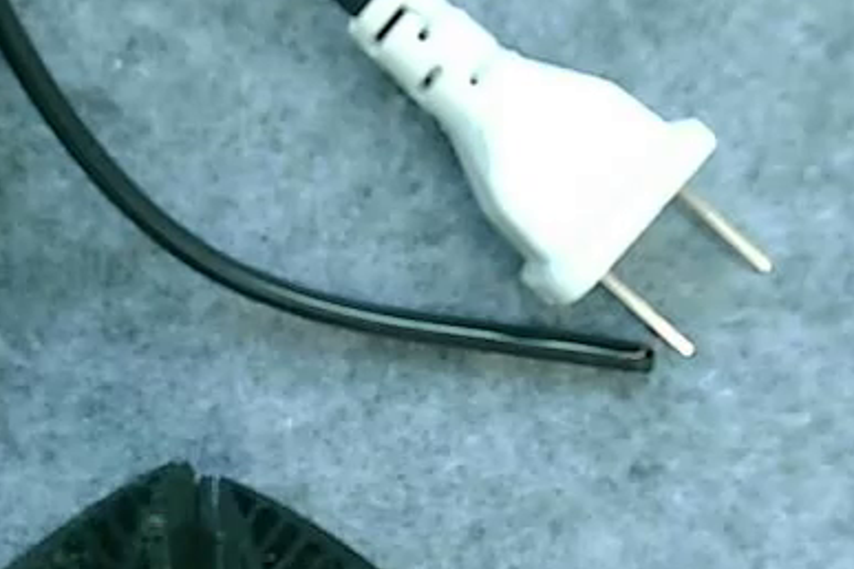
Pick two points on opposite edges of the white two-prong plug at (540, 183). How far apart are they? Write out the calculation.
Physical size ≈ 2.2 cm
Edge pixels: (510, 242), (596, 78)
Size in the image = √((596 - 510)² + (242 - 78)²) = 185 px
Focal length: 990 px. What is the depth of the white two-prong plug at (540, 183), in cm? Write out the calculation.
Distance from the camera = focal length × physical size / size in the image = 990 × 2.2 / 185 = 11.8 cm
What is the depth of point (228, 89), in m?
0.130
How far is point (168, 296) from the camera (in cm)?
13.1
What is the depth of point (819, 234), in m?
0.130
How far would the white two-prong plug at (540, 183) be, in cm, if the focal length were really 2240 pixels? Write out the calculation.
Distance from the camera = focal length × physical size / size in the image = 2240 × 2.2 / 185 = 26.6 cm
